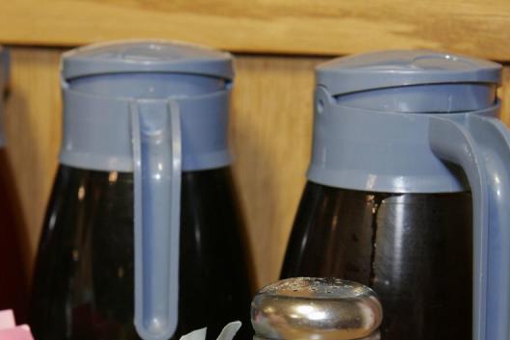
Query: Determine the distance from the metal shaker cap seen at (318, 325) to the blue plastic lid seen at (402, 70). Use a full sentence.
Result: Between the metal shaker cap seen at (318, 325) and the blue plastic lid seen at (402, 70), the distance is 10.8 centimeters.
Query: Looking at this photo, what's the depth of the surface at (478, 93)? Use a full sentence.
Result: The surface at (478, 93) has a depth from the camera of 61.6 centimeters.
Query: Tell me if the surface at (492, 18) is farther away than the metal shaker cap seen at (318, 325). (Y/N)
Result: Y
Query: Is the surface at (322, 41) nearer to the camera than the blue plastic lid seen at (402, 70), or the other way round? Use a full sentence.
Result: Between the surface at (322, 41) and the blue plastic lid seen at (402, 70), the nearer to the camera turns out to be the blue plastic lid seen at (402, 70).
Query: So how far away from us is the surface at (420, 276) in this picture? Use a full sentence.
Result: The range from the camera to the surface at (420, 276) is 62.0 centimeters.
